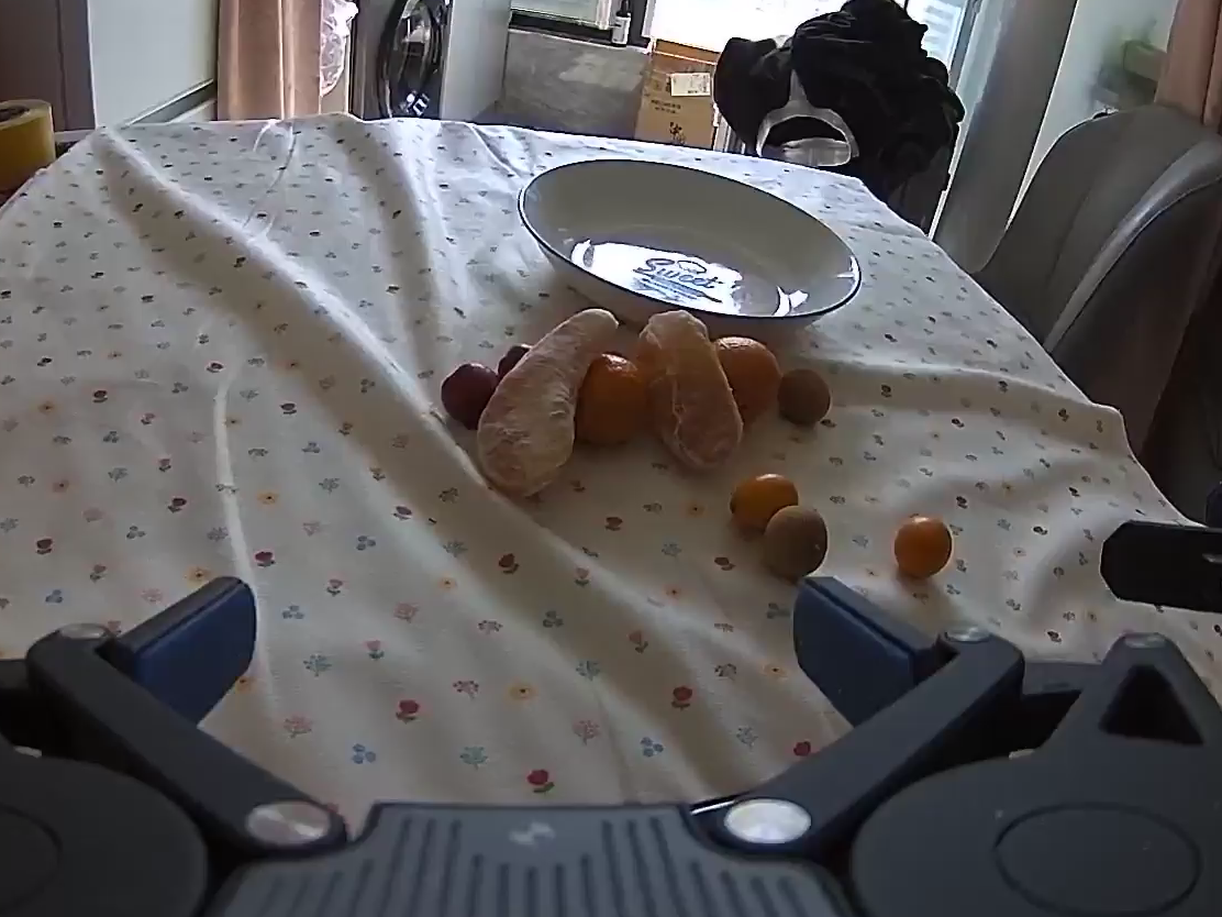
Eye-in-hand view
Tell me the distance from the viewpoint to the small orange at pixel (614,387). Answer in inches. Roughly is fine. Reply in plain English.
The small orange at pixel (614,387) sits 13 inches from the camera.
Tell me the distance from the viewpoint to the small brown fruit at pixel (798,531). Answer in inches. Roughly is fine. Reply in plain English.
The small brown fruit at pixel (798,531) sits 12 inches from the camera.
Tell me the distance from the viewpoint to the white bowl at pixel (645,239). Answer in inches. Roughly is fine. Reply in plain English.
The white bowl at pixel (645,239) sits 20 inches from the camera.
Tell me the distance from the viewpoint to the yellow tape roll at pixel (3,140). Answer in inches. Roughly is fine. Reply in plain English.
The yellow tape roll at pixel (3,140) sits 19 inches from the camera.
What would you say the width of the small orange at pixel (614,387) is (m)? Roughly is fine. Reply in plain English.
The true width of the small orange at pixel (614,387) is 0.03 meters.
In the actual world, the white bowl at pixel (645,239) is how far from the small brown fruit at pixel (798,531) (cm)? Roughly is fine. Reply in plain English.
The distance separating the white bowl at pixel (645,239) and the small brown fruit at pixel (798,531) is roughly 27 centimeters.
